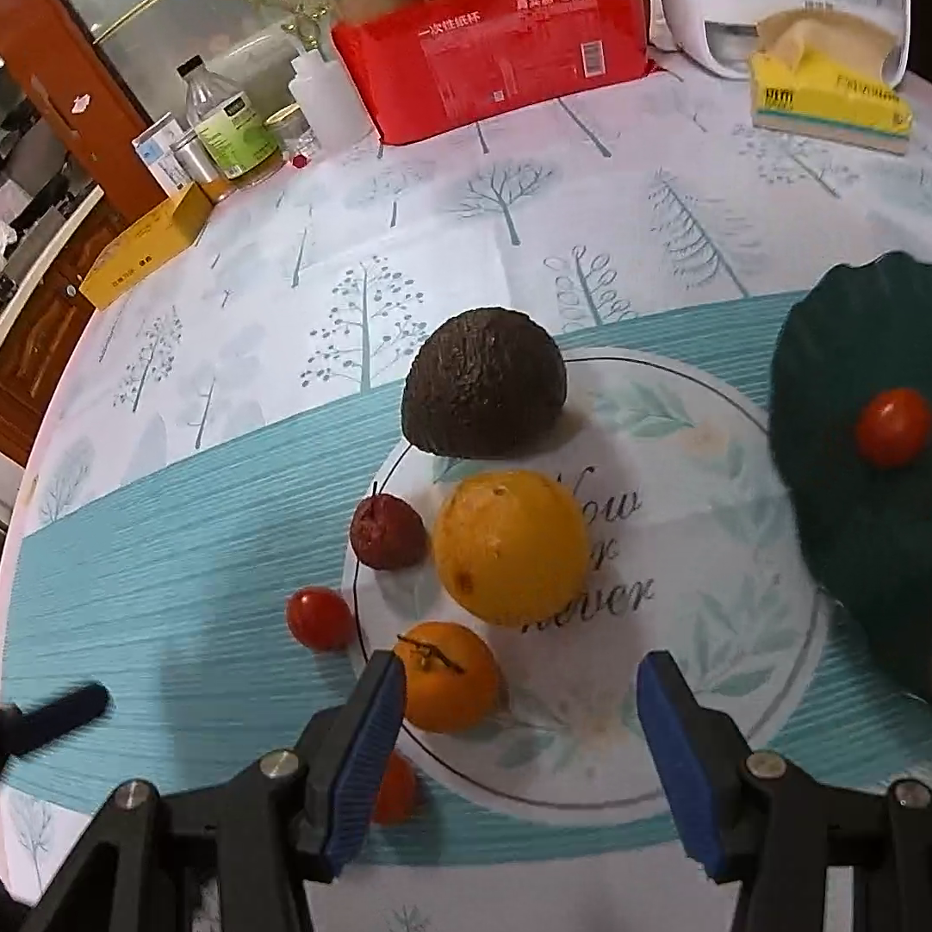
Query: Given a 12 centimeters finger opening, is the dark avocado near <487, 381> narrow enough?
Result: Yes.
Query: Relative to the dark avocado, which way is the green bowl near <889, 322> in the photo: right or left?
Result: Right.
